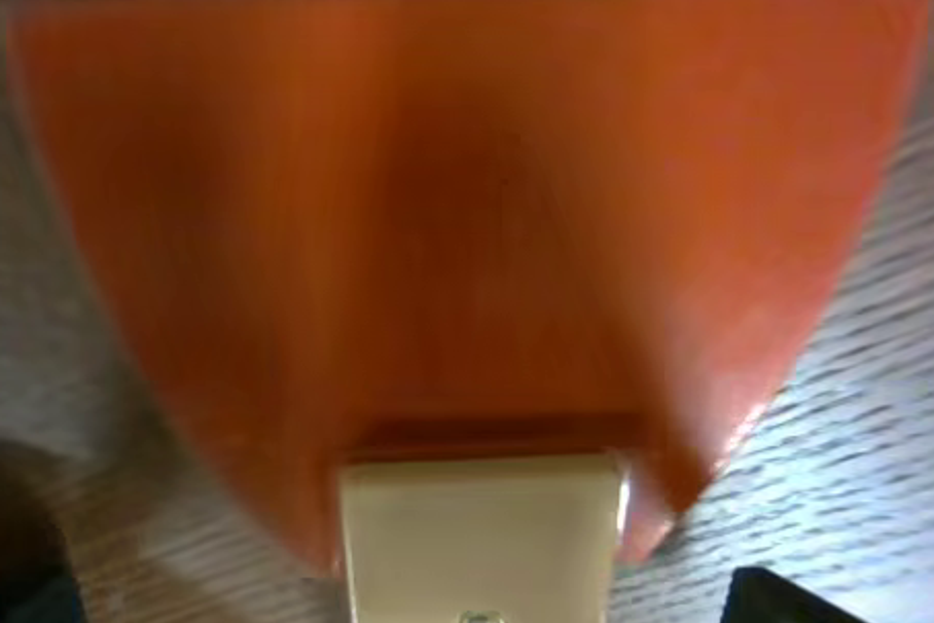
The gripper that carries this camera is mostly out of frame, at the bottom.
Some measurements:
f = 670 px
Are my finger tips less than 4 inches off from the orange scraper near (468, 212)?
A: Yes B: No
A: Yes
